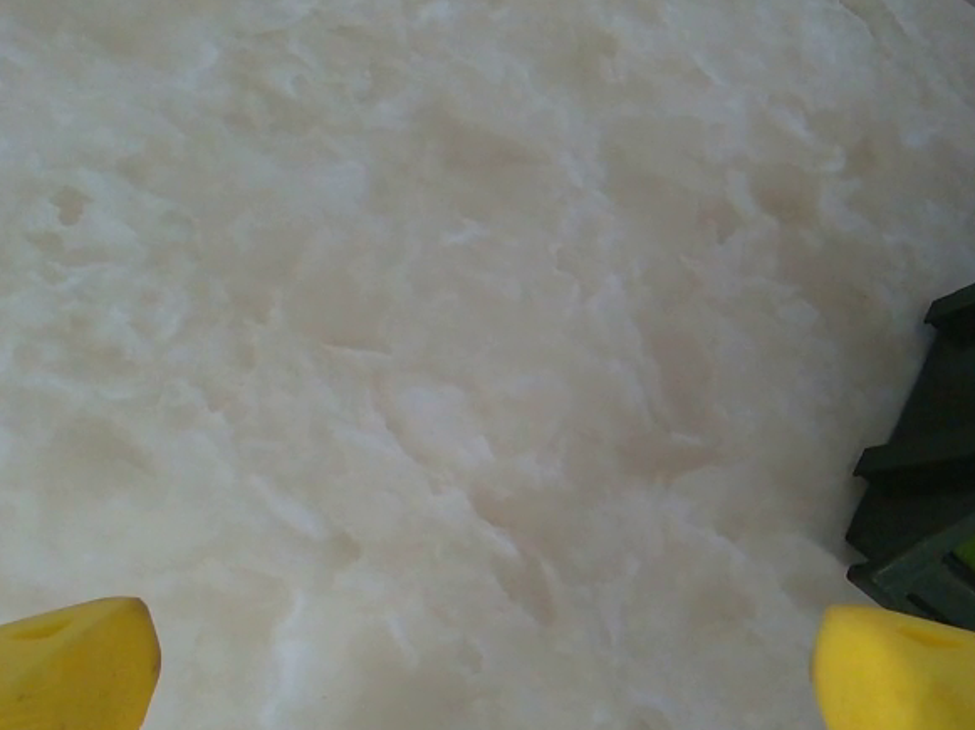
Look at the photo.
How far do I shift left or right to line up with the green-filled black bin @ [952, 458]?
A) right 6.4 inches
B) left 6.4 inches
A) right 6.4 inches
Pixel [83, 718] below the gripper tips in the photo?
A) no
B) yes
B) yes
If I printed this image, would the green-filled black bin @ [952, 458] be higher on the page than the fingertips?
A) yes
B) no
A) yes
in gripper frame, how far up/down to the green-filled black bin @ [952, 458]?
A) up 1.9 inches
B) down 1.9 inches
B) down 1.9 inches
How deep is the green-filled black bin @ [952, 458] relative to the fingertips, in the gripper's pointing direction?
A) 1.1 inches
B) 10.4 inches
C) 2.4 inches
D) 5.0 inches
D) 5.0 inches
